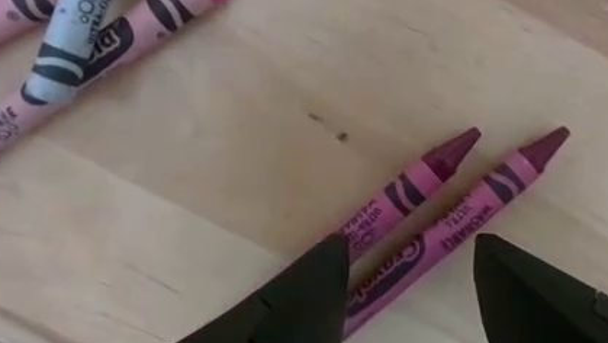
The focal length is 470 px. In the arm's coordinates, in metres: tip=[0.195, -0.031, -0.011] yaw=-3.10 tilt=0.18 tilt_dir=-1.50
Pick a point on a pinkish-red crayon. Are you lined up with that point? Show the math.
Pinkish-red crayon: at (407, 194)
Going straight down, the gripper lands at: (413, 246)
Error right in the image ~ -0.002 m
Error up in the image ~ 0.013 m
Image right, in the arm's axes = (cos(yaw), sin(yaw)) = (cos(-3.10), sin(-3.10)) = (-0.999, -0.042)
Image up, in the arm's axes = (-sin(yaw), cos(yaw)) = (0.042, -0.999)
Move = error right * image right + error up * image up = -0.002 * (-0.999, -0.042) + 0.013 * (0.042, -0.999) = (0.003, -0.013) m
Target = tip + move = (0.195, -0.031) + (0.003, -0.013) = (0.198, -0.044) m
Length of the move = sqrt(0.003**2 + (-0.013)**2) = 0.013 m
Lined up (within 0.02 m)? 0.013 < 0.02, so yes
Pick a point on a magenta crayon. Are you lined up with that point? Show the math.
Magenta crayon: at (507, 182)
Going straight down, the gripper lands at: (413, 246)
Error right in the image ~ 0.021 m
Error up in the image ~ 0.016 m
Image right, in the arm's axes = (cos(yaw), sin(yaw)) = (cos(-3.10), sin(-3.10)) = (-0.999, -0.042)
Image up, in the arm's axes = (-sin(yaw), cos(yaw)) = (0.042, -0.999)
Move = error right * image right + error up * image up = 0.021 * (-0.999, -0.042) + 0.016 * (0.042, -0.999) = (-0.020, -0.017) m
Target = tip + move = (0.195, -0.031) + (-0.020, -0.017) = (0.175, -0.048) m
Length of the move = sqrt((-0.020)**2 + (-0.017)**2) = 0.026 m
Lined up (within 0.02 m)? 0.026 >= 0.02, so no
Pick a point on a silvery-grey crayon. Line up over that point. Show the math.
Silvery-grey crayon: at (58, 71)
Going straight down, the gripper lands at: (413, 246)
Error right in the image ~ -0.073 m
Error up in the image ~ 0.040 m
Image right, in the arm's axes = (cos(yaw), sin(yaw)) = (cos(-3.10), sin(-3.10)) = (-0.999, -0.042)
Image up, in the arm's axes = (-sin(yaw), cos(yaw)) = (0.042, -0.999)
Move = error right * image right + error up * image up = -0.073 * (-0.999, -0.042) + 0.040 * (0.042, -0.999) = (0.075, -0.037) m
Target = tip + move = (0.195, -0.031) + (0.075, -0.037) = (0.270, -0.068) m
Length of the move = sqrt(0.075**2 + (-0.037)**2) = 0.084 m
Lined up before the move (within 0.02 m)? 0.084 >= 0.02, so no
